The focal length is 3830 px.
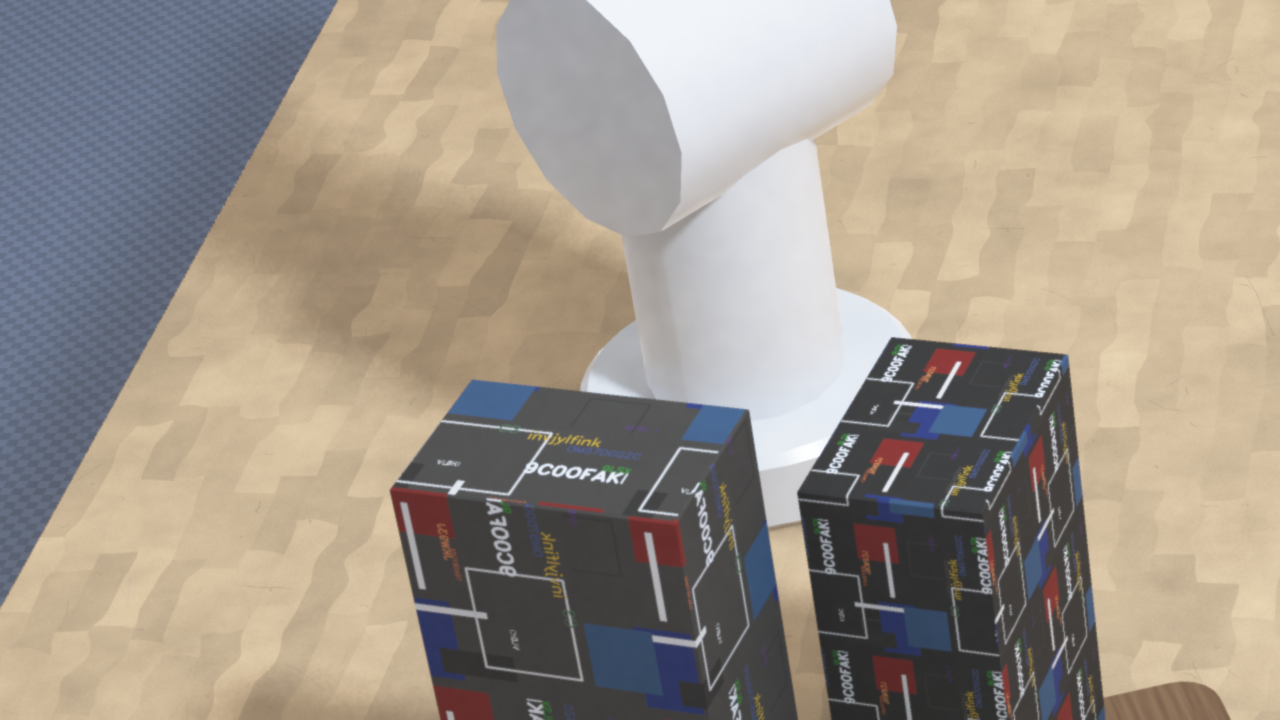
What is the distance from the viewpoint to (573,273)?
67.08 inches

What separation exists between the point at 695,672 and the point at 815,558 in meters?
0.066

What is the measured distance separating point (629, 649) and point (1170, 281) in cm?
47.2

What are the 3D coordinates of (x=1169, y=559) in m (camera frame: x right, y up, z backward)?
(0.202, -0.076, -1.463)

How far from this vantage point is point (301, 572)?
154.1 cm

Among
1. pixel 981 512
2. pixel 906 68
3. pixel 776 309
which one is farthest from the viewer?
pixel 906 68

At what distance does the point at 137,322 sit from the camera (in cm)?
306.9

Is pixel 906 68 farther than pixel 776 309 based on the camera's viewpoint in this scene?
Yes

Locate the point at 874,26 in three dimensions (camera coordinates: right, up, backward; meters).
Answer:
(0.090, 0.127, -1.462)

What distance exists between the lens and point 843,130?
177.5 centimetres

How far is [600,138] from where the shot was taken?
4.751 feet

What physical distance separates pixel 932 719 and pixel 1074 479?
10.0 cm

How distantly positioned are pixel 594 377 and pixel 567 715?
1.058 feet

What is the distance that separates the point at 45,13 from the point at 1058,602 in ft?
7.831

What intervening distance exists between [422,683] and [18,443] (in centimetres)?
152.9

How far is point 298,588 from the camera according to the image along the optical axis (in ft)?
5.025

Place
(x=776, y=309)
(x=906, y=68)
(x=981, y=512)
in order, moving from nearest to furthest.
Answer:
1. (x=981, y=512)
2. (x=776, y=309)
3. (x=906, y=68)

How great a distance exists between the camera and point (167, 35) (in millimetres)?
3487

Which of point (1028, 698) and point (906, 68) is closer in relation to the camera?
point (1028, 698)

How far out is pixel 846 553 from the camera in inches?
49.64

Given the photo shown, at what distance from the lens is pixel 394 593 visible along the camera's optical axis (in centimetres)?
151.9

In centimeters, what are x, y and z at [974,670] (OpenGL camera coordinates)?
(11.1, -10.3, -126.8)
